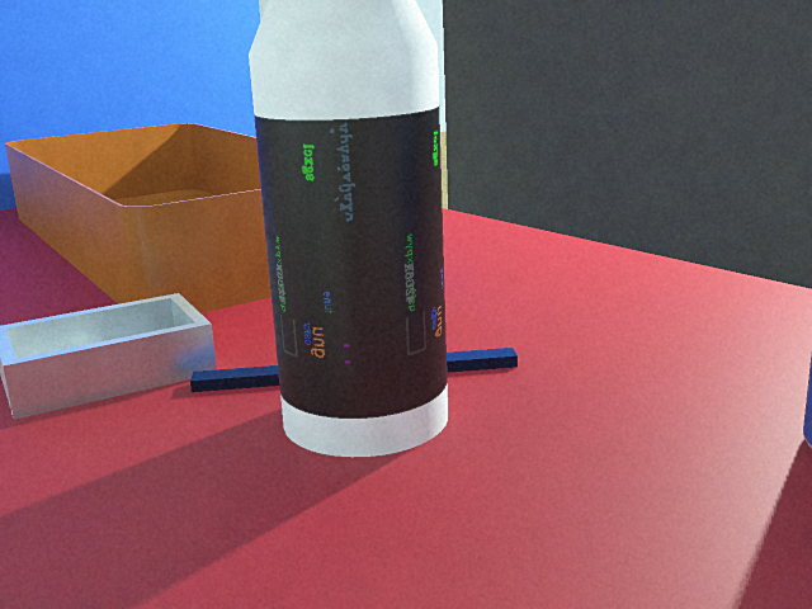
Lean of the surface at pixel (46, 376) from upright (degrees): 0
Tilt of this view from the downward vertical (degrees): 72
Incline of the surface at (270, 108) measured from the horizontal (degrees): 90
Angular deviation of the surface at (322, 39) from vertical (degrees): 26
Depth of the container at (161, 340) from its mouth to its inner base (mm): 18
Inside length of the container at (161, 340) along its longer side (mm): 73
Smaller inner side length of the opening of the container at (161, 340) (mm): 43
